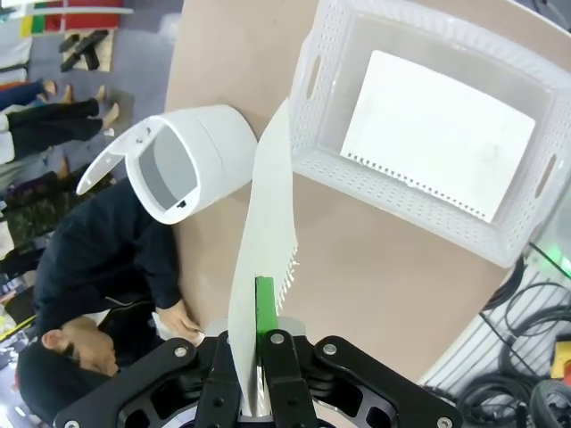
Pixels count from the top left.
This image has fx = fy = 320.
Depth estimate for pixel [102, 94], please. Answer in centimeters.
It's 187 cm away.
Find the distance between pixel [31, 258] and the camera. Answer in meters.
It's 3.11 m away.
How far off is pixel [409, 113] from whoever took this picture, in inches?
14 in, roughly.
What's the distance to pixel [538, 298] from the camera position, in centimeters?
Roughly 47 cm.
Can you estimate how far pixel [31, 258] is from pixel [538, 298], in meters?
Around 4.48 m, point to point.
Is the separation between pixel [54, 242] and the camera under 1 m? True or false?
True.
